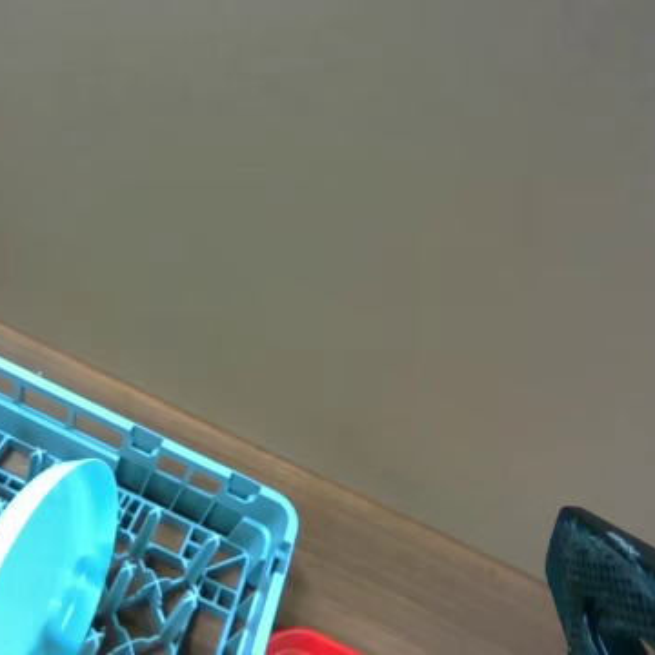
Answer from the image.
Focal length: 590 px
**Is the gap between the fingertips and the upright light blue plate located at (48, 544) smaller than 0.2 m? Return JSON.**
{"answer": false}

